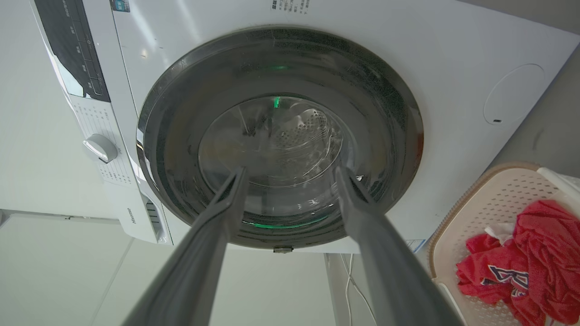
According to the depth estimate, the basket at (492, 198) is 0.393m from the camera.
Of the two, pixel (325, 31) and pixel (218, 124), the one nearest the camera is pixel (325, 31).
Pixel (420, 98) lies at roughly 0.370m from the camera.
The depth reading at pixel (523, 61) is 0.341m.
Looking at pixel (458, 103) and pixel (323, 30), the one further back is pixel (458, 103).
